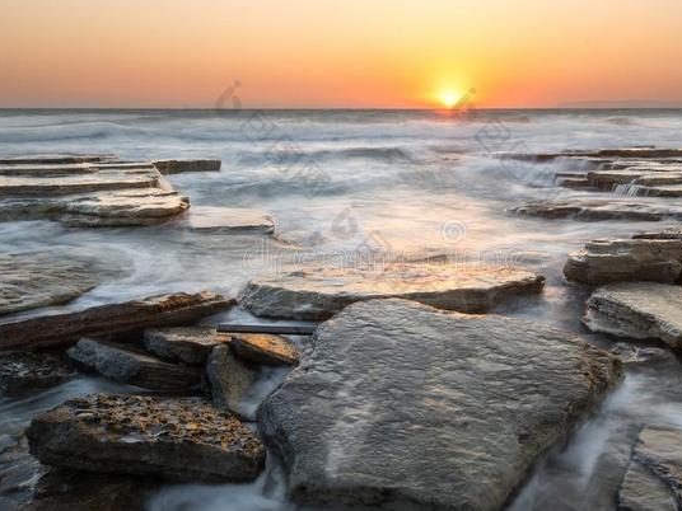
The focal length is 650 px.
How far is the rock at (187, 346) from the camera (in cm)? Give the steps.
Edge pixels: (142, 340), (222, 340)
True size ≈ 29.1 cm
Size in pixels = 222 − 142 = 80 px
Distance = focal length × true size ÷ size in pixels = 650 × 29.1 ÷ 80 = 236.4 cm
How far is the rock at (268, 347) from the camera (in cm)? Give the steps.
Edge pixels: (231, 347), (298, 350)
True size ≈ 24.5 cm
Size in pixels = √((298 − 231)² + (350 − 347)²) = 67 px
Distance = focal length × true size ÷ size in pixels = 650 × 24.5 ÷ 67 = 237.7 cm
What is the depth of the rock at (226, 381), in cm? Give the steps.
Edge pixels: (229, 346), (230, 411)
True size ≈ 22.4 cm
Size in pixels = √((230 − 229)² + (411 − 346)²) = 65 px
Distance = focal length × true size ÷ size in pixels = 650 × 22.4 ÷ 65 = 224.0 cm
